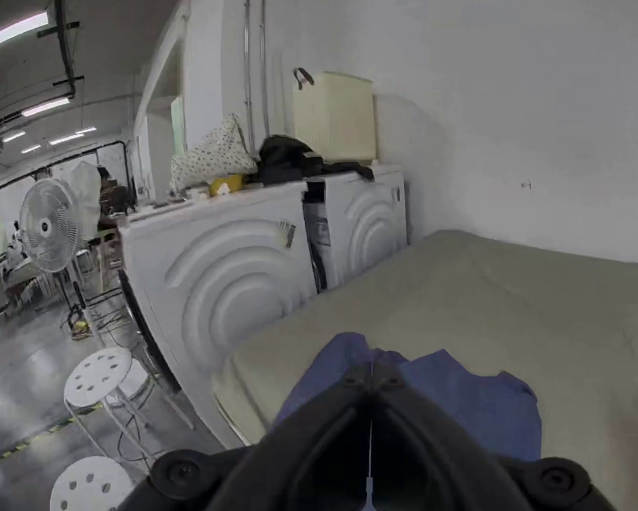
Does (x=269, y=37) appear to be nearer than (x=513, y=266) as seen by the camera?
No

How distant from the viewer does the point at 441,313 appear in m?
0.623

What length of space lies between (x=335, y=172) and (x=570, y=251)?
1.088 meters

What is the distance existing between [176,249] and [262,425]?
17.37 inches

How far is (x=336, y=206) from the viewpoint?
0.968 meters

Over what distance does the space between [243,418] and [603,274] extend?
3.779 ft

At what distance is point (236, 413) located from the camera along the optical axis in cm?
47.9

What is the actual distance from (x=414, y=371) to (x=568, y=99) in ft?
3.976

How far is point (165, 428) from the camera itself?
110.8cm

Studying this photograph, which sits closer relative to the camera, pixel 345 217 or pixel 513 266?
pixel 513 266

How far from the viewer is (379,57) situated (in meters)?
1.254

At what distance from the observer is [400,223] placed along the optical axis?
1.296 meters

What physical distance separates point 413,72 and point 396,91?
0.471 ft

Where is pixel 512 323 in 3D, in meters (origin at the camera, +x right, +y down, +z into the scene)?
(0.445, 0.167, 0.509)

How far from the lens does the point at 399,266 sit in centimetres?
93.3

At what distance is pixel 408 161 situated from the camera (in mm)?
1358

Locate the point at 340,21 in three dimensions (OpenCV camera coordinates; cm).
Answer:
(5.4, -150.8, 133.0)

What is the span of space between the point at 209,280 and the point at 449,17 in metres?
1.542

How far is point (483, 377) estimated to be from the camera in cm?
39.9

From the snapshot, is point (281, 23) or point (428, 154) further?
point (281, 23)

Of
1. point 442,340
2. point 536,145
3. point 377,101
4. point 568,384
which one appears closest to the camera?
point 568,384

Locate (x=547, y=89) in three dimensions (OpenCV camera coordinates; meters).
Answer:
(0.915, -0.718, 0.700)

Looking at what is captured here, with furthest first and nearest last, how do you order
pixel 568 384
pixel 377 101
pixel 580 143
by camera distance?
1. pixel 377 101
2. pixel 580 143
3. pixel 568 384
